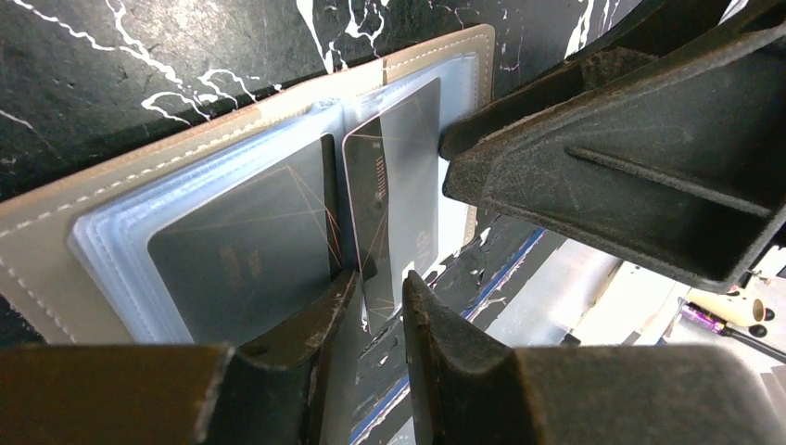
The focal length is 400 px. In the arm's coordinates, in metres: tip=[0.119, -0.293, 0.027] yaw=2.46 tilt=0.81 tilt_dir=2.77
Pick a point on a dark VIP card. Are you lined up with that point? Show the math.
Dark VIP card: at (247, 255)
Going straight down, the gripper lands at: (376, 271)
Error right in the picture ~ -0.043 m
Error up in the picture ~ 0.032 m
Picture right, in the arm's axes = (cos(yaw), sin(yaw)) = (cos(2.46), sin(2.46)) = (-0.777, 0.630)
Picture up, in the arm's axes = (-sin(yaw), cos(yaw)) = (-0.630, -0.777)
Move = error right * picture right + error up * picture up = -0.043 * (-0.777, 0.630) + 0.032 * (-0.630, -0.777) = (0.013, -0.052) m
Goal = tip + move = (0.119, -0.293) + (0.013, -0.052) = (0.132, -0.345) m
Length of the move = sqrt(0.013**2 + (-0.052)**2) = 0.054 m
Lined up (within 0.02 m)? 0.054 >= 0.02, so no
